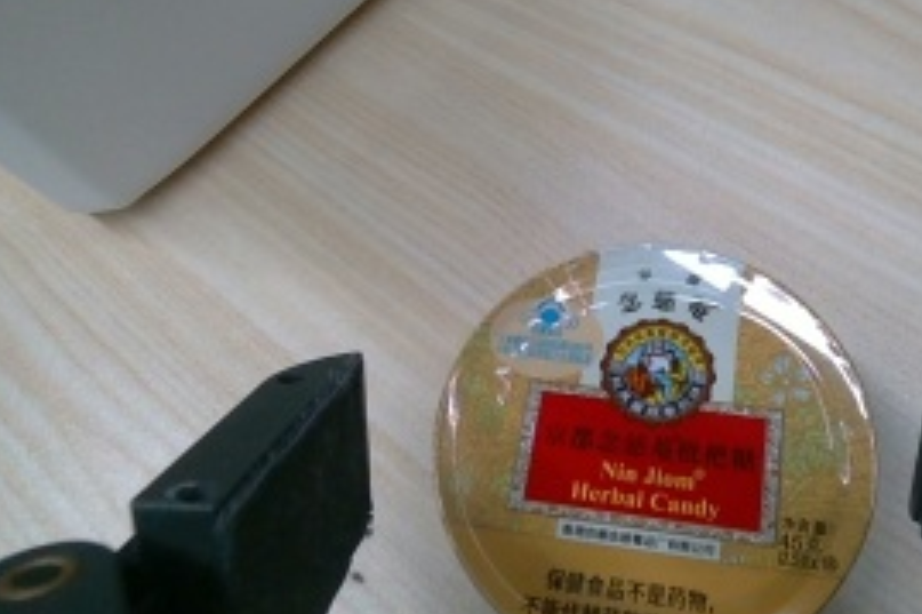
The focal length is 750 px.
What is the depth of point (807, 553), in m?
0.109
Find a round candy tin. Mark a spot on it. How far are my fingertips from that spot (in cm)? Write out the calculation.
Where the fingertips would meet: pixel (627, 382), depth: about 11.2 cm
Round candy tin: pixel (656, 451), depth: about 11.7 cm
Ahead = object depth - fingertip depth = 11.7 - 11.2 = 0.5 cm
Right of the fingertips: about 0.5 cm
Down from the fingertips: about 1.1 cm
Distance = sqrt(ahead^2 + right^2 + down^2) = sqrt(0.5^2 + 0.5^2 + 1.1^2) = 1.3 cm
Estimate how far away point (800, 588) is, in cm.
10.8
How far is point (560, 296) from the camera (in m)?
0.127
